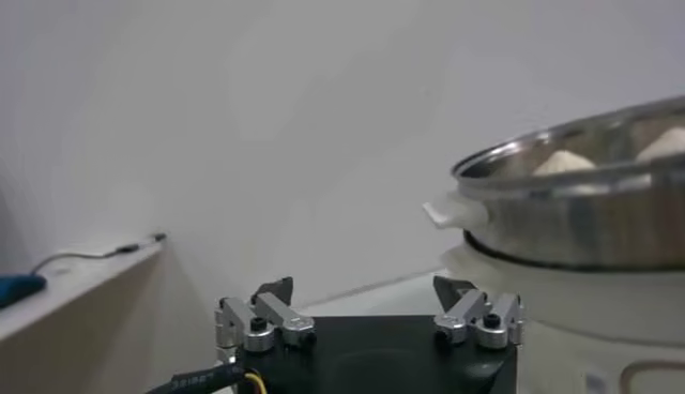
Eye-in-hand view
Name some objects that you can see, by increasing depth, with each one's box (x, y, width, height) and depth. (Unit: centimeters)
1. stainless steel steamer pot: [424, 96, 261, 174]; 21.8 cm
2. white electric cooker: [442, 243, 243, 151]; 25.9 cm
3. blue object: [0, 274, 47, 34]; 44.0 cm
4. black cable: [30, 233, 137, 42]; 59.2 cm

